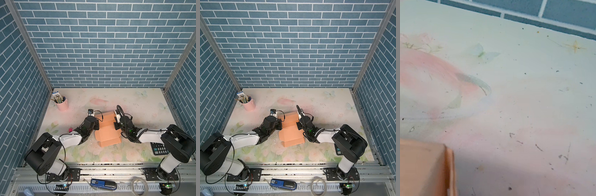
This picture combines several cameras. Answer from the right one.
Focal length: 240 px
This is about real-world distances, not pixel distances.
The straight-line distance between pixel x=455, y=112 and pixel x=430, y=66 is 92 mm.
Measured in 3D, the distance from pixel x=444, y=140 to pixel x=469, y=121 is 39 mm.
The camera is separated from pixel x=430, y=66 by 340 mm.
